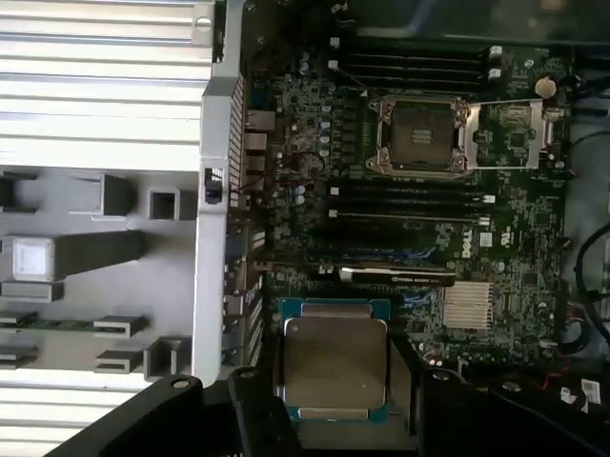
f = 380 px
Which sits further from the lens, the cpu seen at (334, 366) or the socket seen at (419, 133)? socket
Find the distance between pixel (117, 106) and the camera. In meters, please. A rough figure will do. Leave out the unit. 0.38
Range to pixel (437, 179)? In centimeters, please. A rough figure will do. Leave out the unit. 36
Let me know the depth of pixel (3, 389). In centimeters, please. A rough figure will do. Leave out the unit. 39
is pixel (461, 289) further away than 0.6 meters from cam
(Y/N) N
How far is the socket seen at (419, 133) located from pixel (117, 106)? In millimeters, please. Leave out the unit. 302
